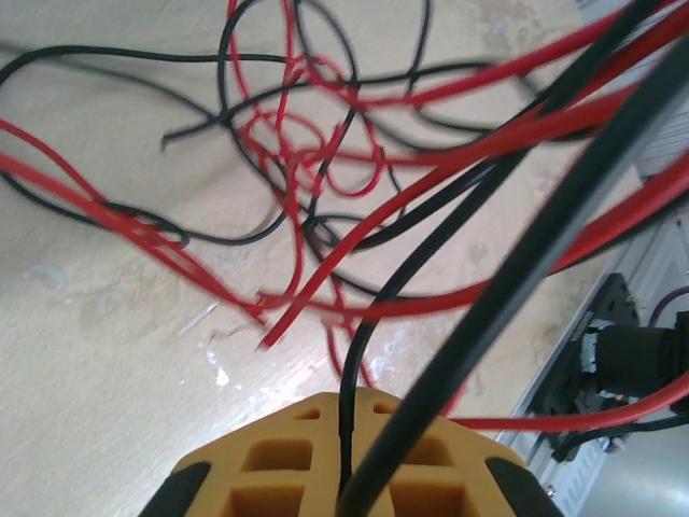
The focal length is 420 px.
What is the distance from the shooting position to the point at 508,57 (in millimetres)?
373

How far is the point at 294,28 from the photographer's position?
24.8 cm

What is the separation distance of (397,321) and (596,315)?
249 millimetres

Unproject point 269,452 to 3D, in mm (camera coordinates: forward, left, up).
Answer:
(72, 12, -34)

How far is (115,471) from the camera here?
0.584 ft

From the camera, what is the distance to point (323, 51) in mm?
259

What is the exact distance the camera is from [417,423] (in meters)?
0.047

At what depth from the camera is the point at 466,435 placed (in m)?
0.070

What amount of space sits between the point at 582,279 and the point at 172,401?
0.388 meters

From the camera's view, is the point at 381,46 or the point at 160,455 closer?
the point at 160,455

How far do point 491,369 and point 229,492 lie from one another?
300mm

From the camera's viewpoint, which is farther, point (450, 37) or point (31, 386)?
point (450, 37)

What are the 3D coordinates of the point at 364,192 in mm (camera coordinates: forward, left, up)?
(264, -15, 40)

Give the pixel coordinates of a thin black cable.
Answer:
(351, 361)

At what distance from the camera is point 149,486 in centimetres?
18.5

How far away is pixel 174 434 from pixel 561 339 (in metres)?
0.335

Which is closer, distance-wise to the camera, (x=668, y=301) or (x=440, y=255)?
(x=440, y=255)

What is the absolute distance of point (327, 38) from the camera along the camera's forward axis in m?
0.262
